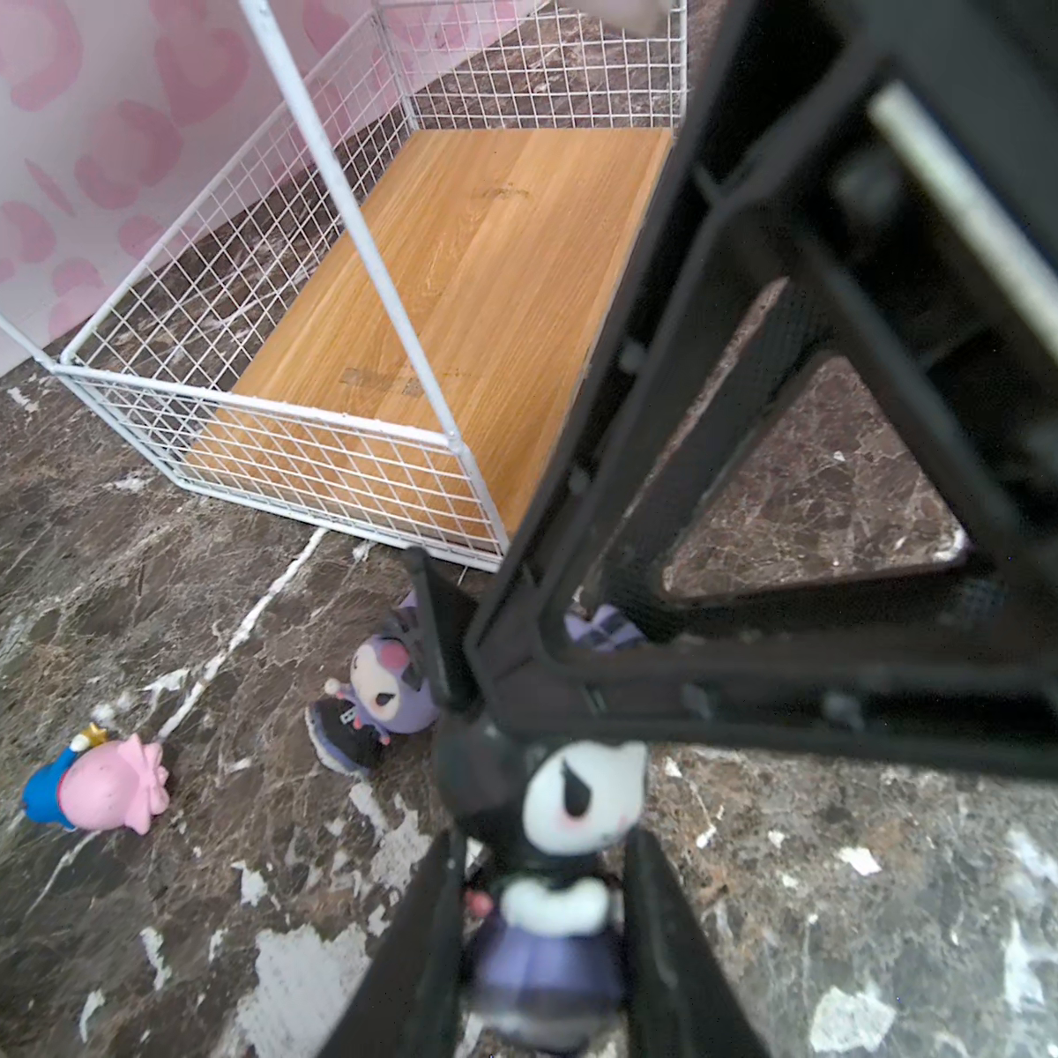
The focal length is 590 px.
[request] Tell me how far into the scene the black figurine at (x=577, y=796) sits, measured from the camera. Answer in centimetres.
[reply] 7.4 cm
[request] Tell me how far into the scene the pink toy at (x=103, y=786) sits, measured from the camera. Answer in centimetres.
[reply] 21.5 cm
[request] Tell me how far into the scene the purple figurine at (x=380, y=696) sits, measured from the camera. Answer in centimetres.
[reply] 20.3 cm
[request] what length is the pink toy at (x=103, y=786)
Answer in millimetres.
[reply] 51 mm
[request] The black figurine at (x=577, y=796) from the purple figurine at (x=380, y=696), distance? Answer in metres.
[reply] 0.144 m
